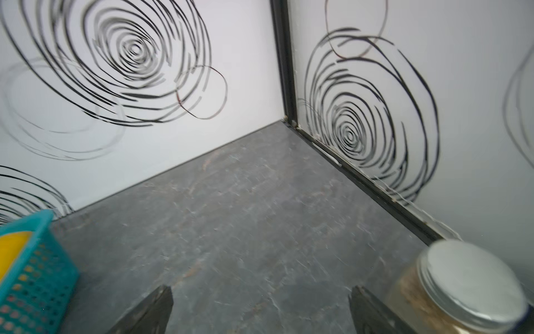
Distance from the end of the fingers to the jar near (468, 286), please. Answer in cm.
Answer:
11.9 cm.
